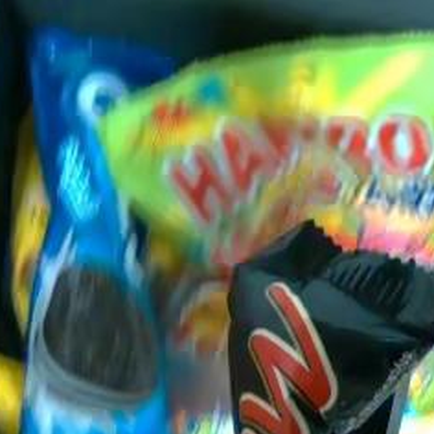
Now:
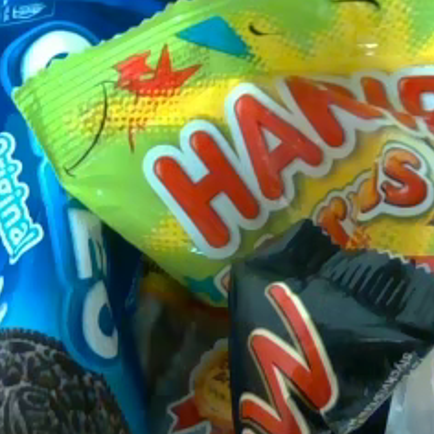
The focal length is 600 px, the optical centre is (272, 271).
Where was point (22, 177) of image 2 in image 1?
[85, 172]
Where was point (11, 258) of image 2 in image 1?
[78, 222]
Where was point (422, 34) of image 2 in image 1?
[342, 92]
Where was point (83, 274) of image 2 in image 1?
[123, 231]
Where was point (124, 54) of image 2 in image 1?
[157, 99]
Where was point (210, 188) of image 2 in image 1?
[204, 185]
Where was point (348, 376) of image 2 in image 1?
on the gripper
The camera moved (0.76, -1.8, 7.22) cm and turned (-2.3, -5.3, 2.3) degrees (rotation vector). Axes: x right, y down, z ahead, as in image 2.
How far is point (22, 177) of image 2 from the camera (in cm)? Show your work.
Match in image 1: (85, 172)
Lens distortion: small
Without the rotation = (85, 172) rotated by (2.3, 5.3, -2.3) degrees = (139, 156)
Parallax in x = 139 - 22 = 117 px
Pixels from centre = 139 - 272 = -133 px
Depth = (focal length * move right - pixels from centre * move ahead) / parallax = (600 * 0.76 - (-133) * 7.22) / 117 = (456 - (-960.26)) / 117 = 1416.26 / 117 = 12.1 cm
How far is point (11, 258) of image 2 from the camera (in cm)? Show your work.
Match in image 1: (78, 222)
Lens distortion: small
Without the rotation = (78, 222) rotated by (2.3, 5.3, -2.3) degrees = (135, 206)
Parallax in x = 135 - 11 = 124 px
Pixels from centre = 135 - 272 = -137 px
Depth = (focal length * move right - pixels from centre * move ahead) / parallax = (600 * 0.76 - (-137) * 7.22) / 124 = (456 - (-989.14)) / 124 = 1445.14 / 124 = 11.7 cm
